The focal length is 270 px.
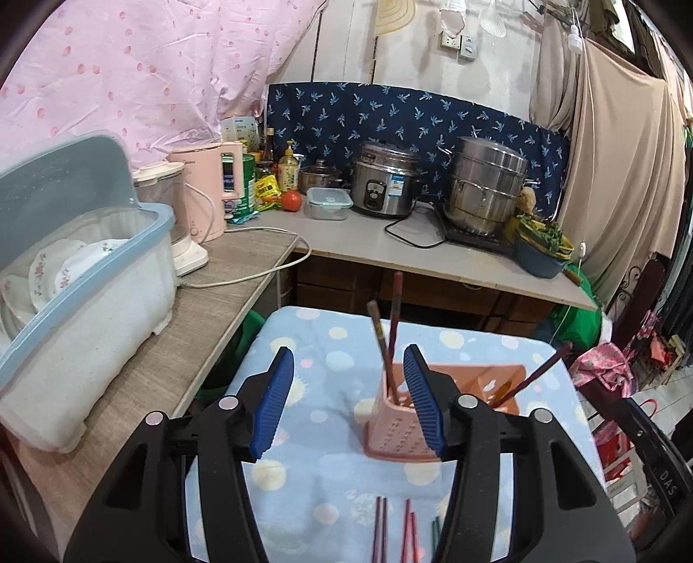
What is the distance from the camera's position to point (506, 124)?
877 mm

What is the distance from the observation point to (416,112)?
937mm

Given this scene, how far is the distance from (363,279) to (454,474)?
0.66 meters

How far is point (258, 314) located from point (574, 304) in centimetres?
103.2

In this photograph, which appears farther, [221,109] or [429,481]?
[221,109]

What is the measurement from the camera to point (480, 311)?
0.87m

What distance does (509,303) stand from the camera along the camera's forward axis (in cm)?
84.2

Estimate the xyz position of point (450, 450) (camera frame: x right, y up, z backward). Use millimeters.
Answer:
(30, -49, -62)

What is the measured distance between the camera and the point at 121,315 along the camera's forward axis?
23.5 cm

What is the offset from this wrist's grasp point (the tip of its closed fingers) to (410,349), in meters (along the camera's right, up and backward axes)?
(0.029, 0.004, 0.015)

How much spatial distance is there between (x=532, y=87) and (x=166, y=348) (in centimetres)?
167.7

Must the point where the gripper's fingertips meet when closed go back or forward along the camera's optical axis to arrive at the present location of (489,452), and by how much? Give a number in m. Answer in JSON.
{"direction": "back", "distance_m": 0.079}

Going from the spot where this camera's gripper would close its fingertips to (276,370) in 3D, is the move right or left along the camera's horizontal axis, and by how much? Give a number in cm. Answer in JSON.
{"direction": "left", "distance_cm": 2.8}

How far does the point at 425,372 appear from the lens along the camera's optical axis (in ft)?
0.31

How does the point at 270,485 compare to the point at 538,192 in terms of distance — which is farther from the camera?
the point at 538,192

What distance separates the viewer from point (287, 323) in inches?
20.12

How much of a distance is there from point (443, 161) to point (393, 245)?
0.59m

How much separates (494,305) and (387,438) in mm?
762

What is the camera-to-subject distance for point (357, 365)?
44.1cm

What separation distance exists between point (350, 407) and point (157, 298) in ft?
1.07

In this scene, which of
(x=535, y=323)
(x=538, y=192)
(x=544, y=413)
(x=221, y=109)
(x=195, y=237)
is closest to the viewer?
(x=544, y=413)

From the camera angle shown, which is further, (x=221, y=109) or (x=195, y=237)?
(x=221, y=109)

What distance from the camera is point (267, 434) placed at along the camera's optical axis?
74 millimetres

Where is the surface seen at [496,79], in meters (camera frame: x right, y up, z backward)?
(0.715, 0.969, -0.849)

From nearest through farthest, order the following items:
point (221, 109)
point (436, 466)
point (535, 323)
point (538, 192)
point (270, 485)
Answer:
1. point (270, 485)
2. point (436, 466)
3. point (221, 109)
4. point (535, 323)
5. point (538, 192)

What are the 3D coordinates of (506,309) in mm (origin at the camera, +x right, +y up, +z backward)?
(586, -106, -858)

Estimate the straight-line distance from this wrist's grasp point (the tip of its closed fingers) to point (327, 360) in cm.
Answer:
33.1
